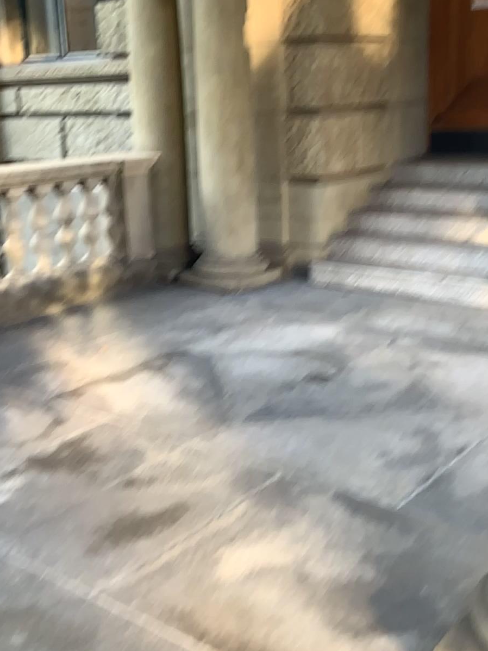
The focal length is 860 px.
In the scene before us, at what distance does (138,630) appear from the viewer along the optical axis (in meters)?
2.43

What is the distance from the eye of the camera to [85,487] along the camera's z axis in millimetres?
3271

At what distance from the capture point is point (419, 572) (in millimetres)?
2662

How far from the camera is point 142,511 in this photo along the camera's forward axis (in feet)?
10.1

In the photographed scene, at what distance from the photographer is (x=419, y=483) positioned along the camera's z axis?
127 inches

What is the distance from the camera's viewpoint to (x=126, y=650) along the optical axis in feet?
7.69

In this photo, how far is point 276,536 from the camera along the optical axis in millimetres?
2886

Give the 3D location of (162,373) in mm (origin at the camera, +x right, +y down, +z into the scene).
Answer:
(-420, 245, 4491)

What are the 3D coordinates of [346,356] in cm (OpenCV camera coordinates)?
(54, 16, 459)

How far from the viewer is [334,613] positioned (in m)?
2.48

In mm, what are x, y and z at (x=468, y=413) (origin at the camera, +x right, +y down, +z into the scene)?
(990, 387, 3852)

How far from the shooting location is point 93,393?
167 inches

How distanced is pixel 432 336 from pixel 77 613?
289 centimetres
